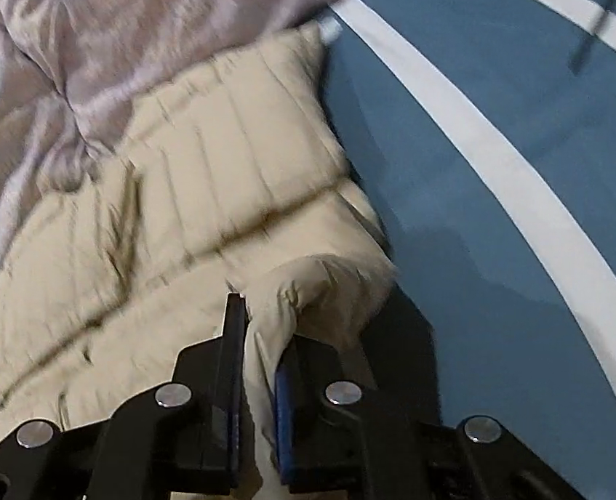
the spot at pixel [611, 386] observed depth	0.16 m
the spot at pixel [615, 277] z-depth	0.17 m
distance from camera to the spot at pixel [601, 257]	0.18 m
